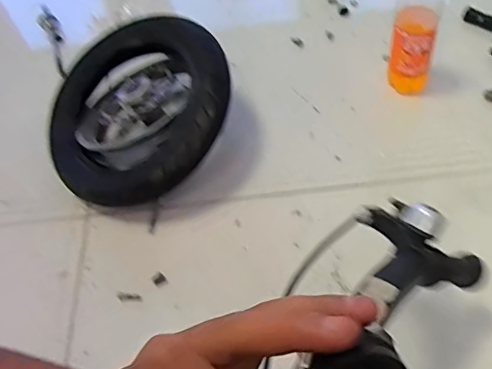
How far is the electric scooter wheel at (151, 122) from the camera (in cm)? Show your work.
Endpoints: (139, 18), (139, 206)
Physical span ≈ 27.6 cm
Span in the image = 206 - 18 = 188 px
Focal length ≈ 490 px
Depth = focal length * physical span / span in the image = 490 * 27.6 / 188 = 71.9 cm
